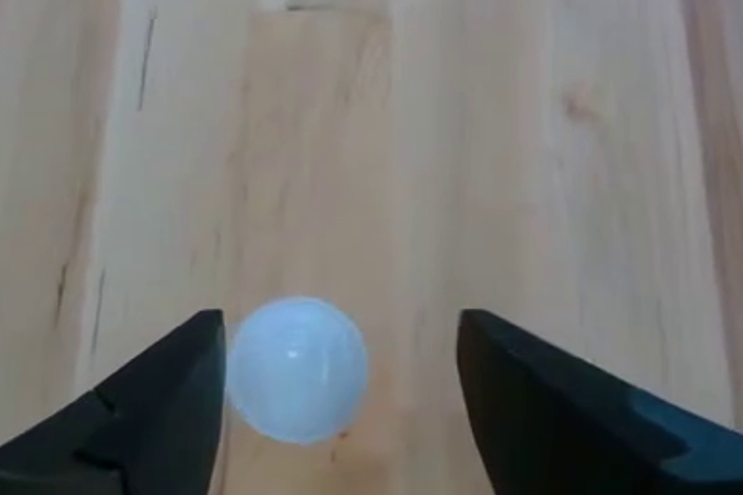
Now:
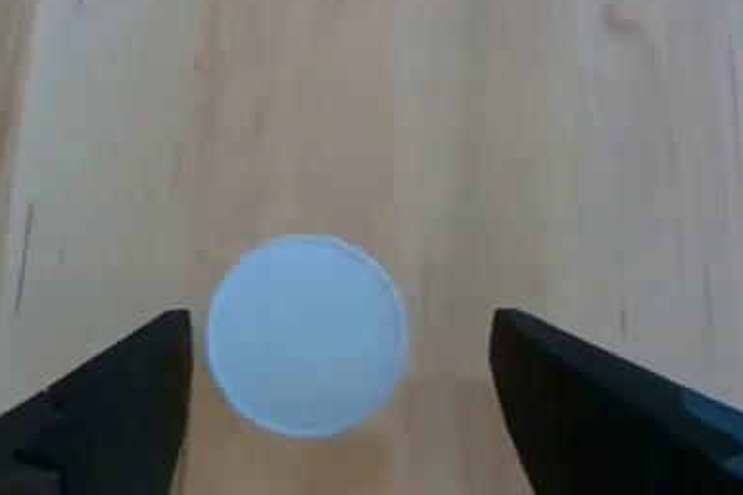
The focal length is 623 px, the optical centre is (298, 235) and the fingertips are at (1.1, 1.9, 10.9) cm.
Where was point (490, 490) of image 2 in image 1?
out of view
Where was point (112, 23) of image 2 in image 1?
[165, 128]
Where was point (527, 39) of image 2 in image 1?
[500, 126]
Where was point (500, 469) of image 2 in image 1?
[483, 486]
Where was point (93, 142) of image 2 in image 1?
[151, 222]
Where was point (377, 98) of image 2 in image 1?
[377, 179]
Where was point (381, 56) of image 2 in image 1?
[380, 145]
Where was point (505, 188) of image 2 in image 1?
[484, 248]
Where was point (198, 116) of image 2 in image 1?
[233, 199]
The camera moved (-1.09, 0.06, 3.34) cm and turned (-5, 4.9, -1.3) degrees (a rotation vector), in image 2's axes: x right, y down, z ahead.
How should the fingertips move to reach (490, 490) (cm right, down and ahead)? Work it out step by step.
Same point in image 1: out of view, so can't triangulate
Estimated depth ≈ 13.3 cm
Right of the camera = (x − centre x) × depth / focal length = (490 − 298) × 13.3 / 623 = 4.1 cm
Down from the camera = (y − centre y) × depth / focal length = (490 − 235) × 13.3 / 623 = 5.4 cm
From the fingertips = (right, down, depth) − fingertips = (4.1, 5.4, 13.3) − (1.1, 1.9, 10.9) = (3.0, 3.5, 2.4) cm
Between the fingers? no
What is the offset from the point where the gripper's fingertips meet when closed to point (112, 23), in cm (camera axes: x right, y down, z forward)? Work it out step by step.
Same point in image 1: (165, 128)
Lens distortion: small
Corrected for the turn = (165, 128) rotated by (5, -4.9, 1.3) degrees = (108, 64)
Shift in y = 64 − 23 = 41 px
Pixels from centre = 64 − 235 = -171 px
Depth = (focal length × move down − pixels from centre × move ahead) / shift = (623 × 0.06 − (-171) × 3.34) / 41 = (37.38 − (-571.14)) / 41 = 608.52 / 41 = 14.8 cm
Right of the camera = (x − centre x) × depth / focal length = (112 − 298) × 14.8 / 623 = -4.4 cm
Down from the camera = (y − centre y) × depth / focal length = (23 − 235) × 14.8 / 623 = -5.0 cm
From the fingertips = (right, down, depth) − fingertips = (-4.4, -5.0, 14.8) − (1.1, 1.9, 10.9) = (-5.5, -6.9, 3.9) cm
Between the fingers? no
